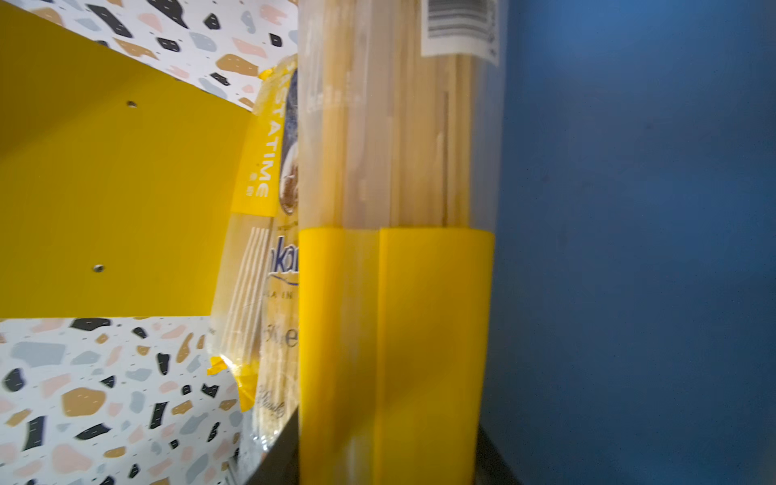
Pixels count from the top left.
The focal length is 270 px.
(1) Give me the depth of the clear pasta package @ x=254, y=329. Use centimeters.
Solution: 23.1 cm, roughly.
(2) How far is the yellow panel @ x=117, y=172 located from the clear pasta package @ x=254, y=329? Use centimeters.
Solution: Estimated: 16.3 cm.
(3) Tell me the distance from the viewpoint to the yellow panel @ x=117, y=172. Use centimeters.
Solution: I'd say 22.1 cm.
